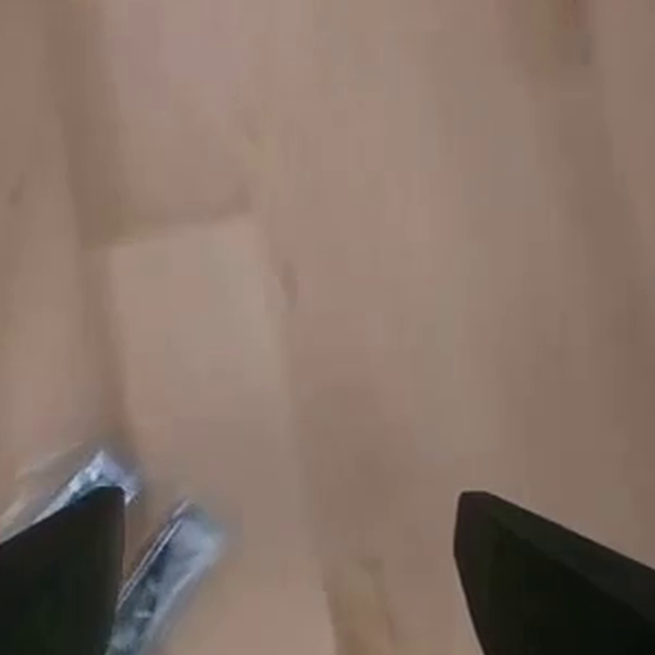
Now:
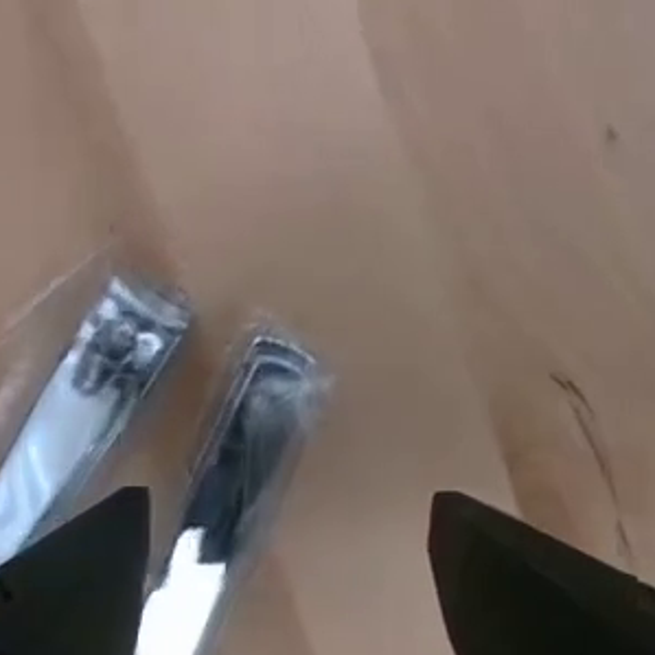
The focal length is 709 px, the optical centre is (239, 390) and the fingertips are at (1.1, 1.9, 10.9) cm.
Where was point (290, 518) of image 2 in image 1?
[186, 634]
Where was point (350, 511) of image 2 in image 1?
[228, 632]
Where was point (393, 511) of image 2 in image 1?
[256, 636]
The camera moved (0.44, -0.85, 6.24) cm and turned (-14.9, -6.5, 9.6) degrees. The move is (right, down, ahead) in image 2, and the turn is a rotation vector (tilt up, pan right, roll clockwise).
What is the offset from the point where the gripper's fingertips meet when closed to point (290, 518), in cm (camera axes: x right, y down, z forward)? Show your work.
Same point in image 1: (186, 634)
Lens distortion: small
Corrected for the turn = (186, 634) rotated by (14.9, 6.5, -9.6) degrees = (292, 440)
Disparity in y = 440 − 518 = -78 px
Pixels from centre = 440 − 390 = 50 px
Depth = (focal length × move down − pixels from centre × move ahead) ÷ disparity = (709 × (-0.85) − 50 × 6.24) ÷ (-78) = (-602.65 − 312) ÷ (-78) = -914.65 ÷ (-78) = 11.7 cm
Right of the camera = (x − centre x) × depth ÷ focal length = (290 − 239) × 11.7 ÷ 709 = 0.8 cm
Down from the camera = (y − centre y) × depth ÷ focal length = (518 − 390) × 11.7 ÷ 709 = 2.1 cm
From the fingertips = (right, down, depth) − fingertips = (0.8, 2.1, 11.7) − (1.1, 1.9, 10.9) = (-0.3, 0.2, 0.8) cm
Between the fingers? maybe
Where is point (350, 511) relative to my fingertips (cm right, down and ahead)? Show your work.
Same point in image 1: (228, 632)
Lens distortion: small
Corrected for the turn = (228, 632) rotated by (14.9, 6.5, -9.6) degrees = (331, 432)
Disparity in y = 432 − 511 = -79 px
Pixels from centre = 432 − 390 = 42 px
Depth = (focal length × move down − pixels from centre × move ahead) ÷ disparity = (709 × (-0.85) − 42 × 6.24) ÷ (-79) = (-602.65 − 262.08) ÷ (-79) = -864.73 ÷ (-79) = 10.9 cm
Right of the camera = (x − centre x) × depth ÷ focal length = (350 − 239) × 10.9 ÷ 709 = 1.7 cm
Down from the camera = (y − centre y) × depth ÷ focal length = (511 − 390) × 10.9 ÷ 709 = 1.9 cm
From the fingertips = (right, down, depth) − fingertips = (1.7, 1.9, 10.9) − (1.1, 1.9, 10.9) = (0.6, 0.0, 0.0) cm
Between the fingers? yes
